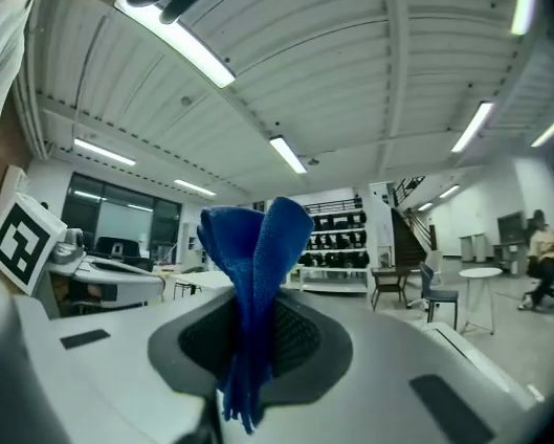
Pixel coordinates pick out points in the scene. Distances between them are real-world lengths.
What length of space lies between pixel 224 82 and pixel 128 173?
380.1 centimetres

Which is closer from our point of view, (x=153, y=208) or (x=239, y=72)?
(x=239, y=72)

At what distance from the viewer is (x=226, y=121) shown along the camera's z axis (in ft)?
6.425

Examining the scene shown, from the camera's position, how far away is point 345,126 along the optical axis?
83.29 inches

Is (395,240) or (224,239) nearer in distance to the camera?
(224,239)

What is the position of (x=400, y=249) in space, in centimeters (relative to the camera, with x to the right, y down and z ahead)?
(371.0, 86.7, 416.8)

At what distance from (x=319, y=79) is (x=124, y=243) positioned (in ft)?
7.787

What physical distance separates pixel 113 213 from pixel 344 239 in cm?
549.1

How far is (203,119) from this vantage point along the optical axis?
6.046ft

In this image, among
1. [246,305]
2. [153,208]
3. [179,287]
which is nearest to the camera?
[246,305]

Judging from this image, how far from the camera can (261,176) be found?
375.2cm

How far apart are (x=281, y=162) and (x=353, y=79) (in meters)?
2.050

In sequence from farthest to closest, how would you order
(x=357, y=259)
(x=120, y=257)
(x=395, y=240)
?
(x=395, y=240), (x=357, y=259), (x=120, y=257)

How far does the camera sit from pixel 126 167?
8.501 feet

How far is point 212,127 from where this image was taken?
2021 mm

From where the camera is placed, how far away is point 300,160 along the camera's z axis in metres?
2.530

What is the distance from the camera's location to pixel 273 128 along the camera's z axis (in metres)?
2.166

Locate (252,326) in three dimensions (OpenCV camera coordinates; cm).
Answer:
(-1.3, 6.3, 8.5)

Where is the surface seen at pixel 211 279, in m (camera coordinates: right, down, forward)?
(-0.641, 0.577, 1.438)

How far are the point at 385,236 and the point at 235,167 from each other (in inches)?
181.87

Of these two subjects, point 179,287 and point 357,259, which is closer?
point 179,287

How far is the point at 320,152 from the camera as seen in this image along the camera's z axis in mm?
2757

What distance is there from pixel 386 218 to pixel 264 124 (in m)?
4.549
